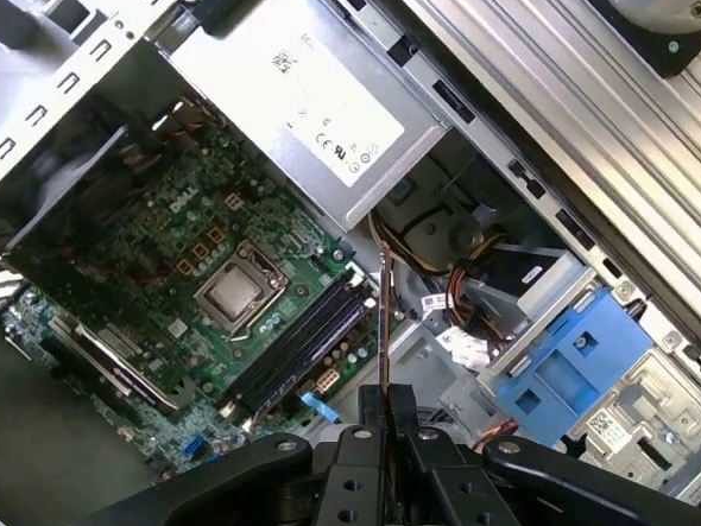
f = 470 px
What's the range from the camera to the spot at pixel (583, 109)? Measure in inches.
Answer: approximately 15.9 in
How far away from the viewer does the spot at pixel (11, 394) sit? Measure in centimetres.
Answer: approximately 34.3 cm
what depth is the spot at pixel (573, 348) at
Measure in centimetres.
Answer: approximately 24.7 cm
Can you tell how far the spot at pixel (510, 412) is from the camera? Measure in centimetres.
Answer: approximately 24.9 cm
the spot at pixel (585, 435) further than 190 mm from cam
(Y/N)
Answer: Y
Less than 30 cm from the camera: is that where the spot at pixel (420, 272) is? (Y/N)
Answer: N
